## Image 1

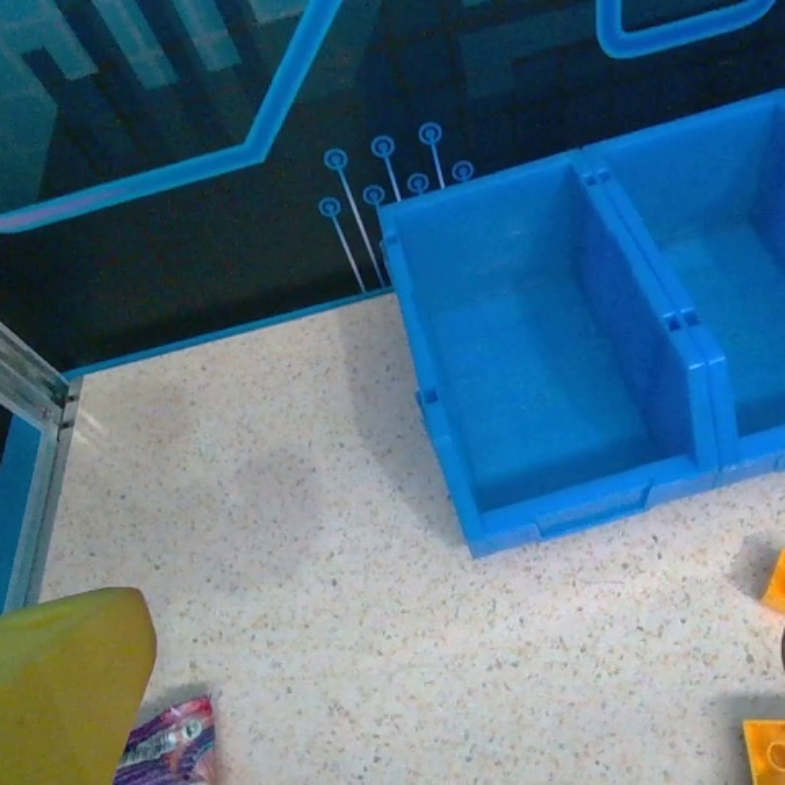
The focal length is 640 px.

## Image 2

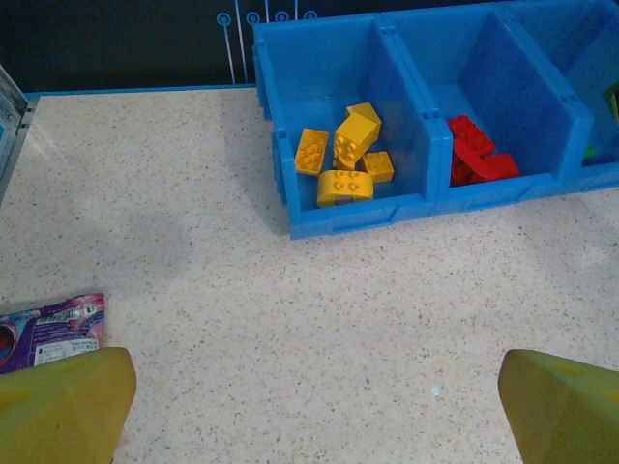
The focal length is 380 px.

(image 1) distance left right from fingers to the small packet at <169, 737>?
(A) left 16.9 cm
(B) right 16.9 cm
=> (A)
